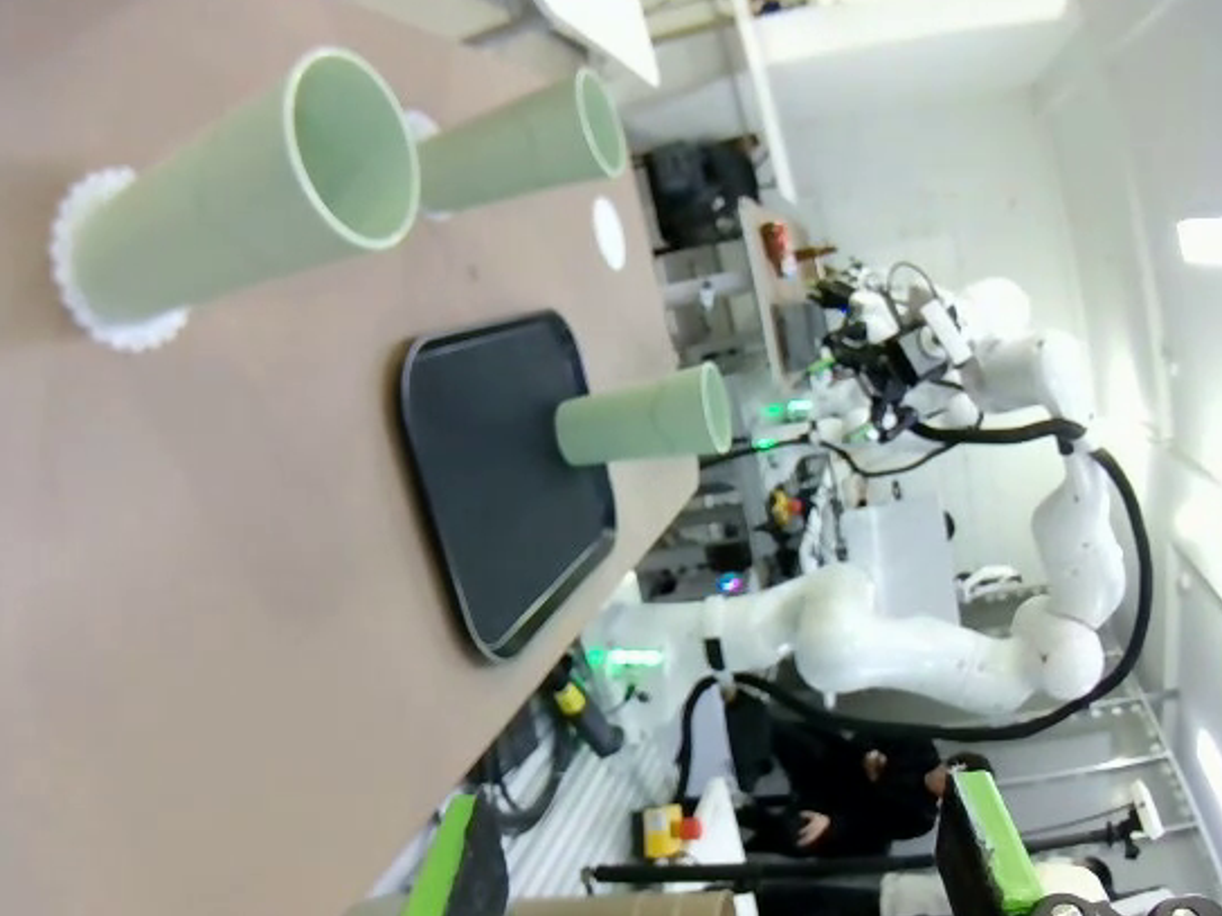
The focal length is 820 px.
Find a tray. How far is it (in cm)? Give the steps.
Position in the image: (507, 473)
Edges: (475, 329), (545, 620)
Size in pixels = √((545 - 475)² + (620 - 329)²) = 299 px
True size ≈ 26.1 cm
Depth = focal length × true size / size in pixels = 820 × 26.1 / 299 = 71.6 cm
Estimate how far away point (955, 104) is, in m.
4.612
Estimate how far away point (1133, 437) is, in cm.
426.6
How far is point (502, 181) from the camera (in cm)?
58.3
